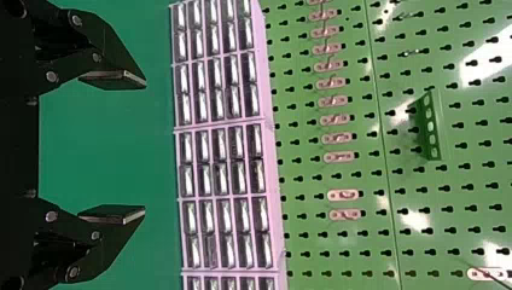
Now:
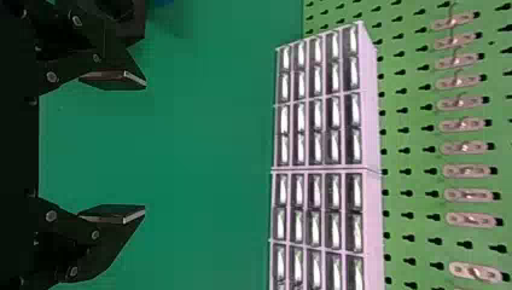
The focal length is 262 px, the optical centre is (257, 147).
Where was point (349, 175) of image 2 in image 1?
[250, 127]
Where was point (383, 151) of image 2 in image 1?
[275, 108]
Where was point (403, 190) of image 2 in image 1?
[292, 140]
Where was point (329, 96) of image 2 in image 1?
[226, 54]
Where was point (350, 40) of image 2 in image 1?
[244, 3]
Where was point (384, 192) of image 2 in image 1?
[278, 143]
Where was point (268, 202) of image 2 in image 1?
[173, 162]
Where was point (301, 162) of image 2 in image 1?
[204, 119]
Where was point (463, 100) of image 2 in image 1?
[331, 64]
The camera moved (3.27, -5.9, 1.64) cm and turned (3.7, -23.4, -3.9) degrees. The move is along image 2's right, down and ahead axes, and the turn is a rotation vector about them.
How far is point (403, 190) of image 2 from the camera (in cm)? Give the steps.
Match in image 1: (292, 140)
Lens distortion: small
Corrected for the turn = (292, 140) rotated by (-3.7, 23.4, 3.9) degrees = (414, 164)
Disparity in y = 164 − 190 = -26 px
Pixels from centre = 164 − 147 = 17 px
Depth = (focal length × move down − pixels from centre × move ahead) / disparity = (262 × (-5.9) − 17 × 1.64) / (-26) = (-1545.8 − 27.88) / (-26) = -1573.68 / (-26) = 60.5 cm
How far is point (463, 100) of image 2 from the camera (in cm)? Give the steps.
Match in image 1: (331, 64)
Lens distortion: small
Corrected for the turn = (331, 64) rotated by (-3.7, 23.4, 3.9) degrees = (474, 75)
Disparity in y = 75 − 100 = -25 px
Pixels from centre = 75 − 147 = -72 px
Depth = (focal length × move down − pixels from centre × move ahead) / disparity = (262 × (-5.9) − (-72) × 1.64) / (-25) = (-1545.8 − (-118.08)) / (-25) = -1427.72 / (-25) = 57.1 cm
